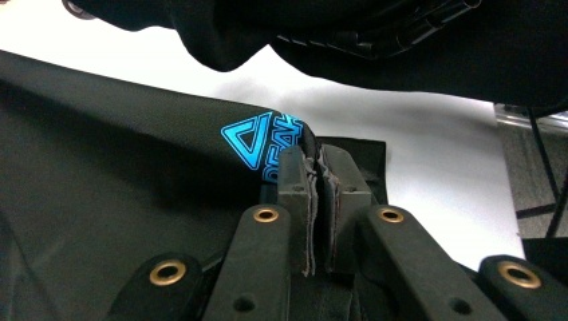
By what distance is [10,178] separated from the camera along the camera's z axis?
192 mm

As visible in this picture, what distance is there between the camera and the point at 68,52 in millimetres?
274

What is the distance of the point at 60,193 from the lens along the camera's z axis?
0.613ft

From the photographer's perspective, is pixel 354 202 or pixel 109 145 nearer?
pixel 354 202

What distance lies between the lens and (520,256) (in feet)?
0.57

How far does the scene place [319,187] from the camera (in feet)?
0.31

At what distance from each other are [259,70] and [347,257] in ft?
0.70

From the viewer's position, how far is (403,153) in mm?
213

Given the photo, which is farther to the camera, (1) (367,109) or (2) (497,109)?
(2) (497,109)

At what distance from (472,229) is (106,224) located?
8.96 inches

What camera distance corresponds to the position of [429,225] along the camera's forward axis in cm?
18.3

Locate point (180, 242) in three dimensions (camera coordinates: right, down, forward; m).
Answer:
(-0.062, 0.049, 0.172)

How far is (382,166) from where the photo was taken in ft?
0.63

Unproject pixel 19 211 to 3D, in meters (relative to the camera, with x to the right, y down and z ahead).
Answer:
(-0.164, 0.032, 0.179)

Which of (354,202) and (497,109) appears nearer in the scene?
(354,202)

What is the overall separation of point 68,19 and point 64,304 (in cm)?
29.5

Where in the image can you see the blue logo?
(261,143)

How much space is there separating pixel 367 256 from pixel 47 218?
197 millimetres
